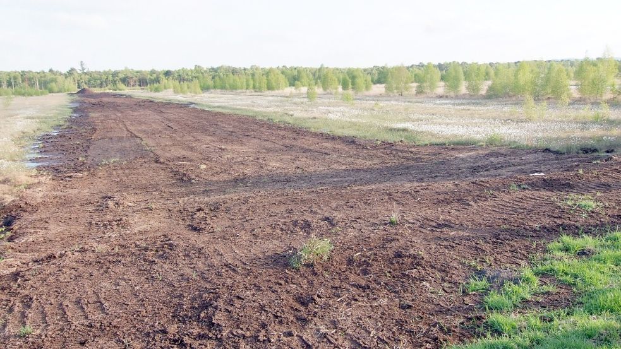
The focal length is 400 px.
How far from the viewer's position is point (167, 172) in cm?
1317

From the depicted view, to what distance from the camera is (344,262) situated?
19.0 feet

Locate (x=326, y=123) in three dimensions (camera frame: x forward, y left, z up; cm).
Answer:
(2573, -101, 326)

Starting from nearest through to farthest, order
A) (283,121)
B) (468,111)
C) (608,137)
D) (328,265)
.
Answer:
(328,265), (608,137), (283,121), (468,111)

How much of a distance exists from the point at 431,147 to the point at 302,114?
1872 cm

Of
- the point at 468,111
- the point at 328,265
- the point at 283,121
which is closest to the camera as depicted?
the point at 328,265

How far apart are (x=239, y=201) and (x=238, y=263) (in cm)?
346

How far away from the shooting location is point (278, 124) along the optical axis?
86.9ft

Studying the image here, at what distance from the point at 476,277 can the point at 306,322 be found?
2256mm

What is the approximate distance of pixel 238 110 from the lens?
40.8 meters

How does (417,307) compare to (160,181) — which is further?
(160,181)

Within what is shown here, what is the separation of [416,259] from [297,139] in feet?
46.9

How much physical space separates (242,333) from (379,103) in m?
48.3

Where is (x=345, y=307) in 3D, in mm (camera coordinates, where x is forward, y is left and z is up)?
(4633, -398, -1528)

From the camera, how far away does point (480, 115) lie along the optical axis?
31.4 m

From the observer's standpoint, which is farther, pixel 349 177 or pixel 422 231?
pixel 349 177

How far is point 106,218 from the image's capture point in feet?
27.7

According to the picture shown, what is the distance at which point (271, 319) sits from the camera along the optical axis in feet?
14.6

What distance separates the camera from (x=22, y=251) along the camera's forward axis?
22.6 feet

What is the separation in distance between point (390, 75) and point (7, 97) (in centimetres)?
6064

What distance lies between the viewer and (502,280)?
4.95 m

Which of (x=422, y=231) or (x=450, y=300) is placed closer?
(x=450, y=300)

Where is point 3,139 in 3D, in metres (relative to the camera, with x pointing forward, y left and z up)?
(22.33, 16.96, 1.95)
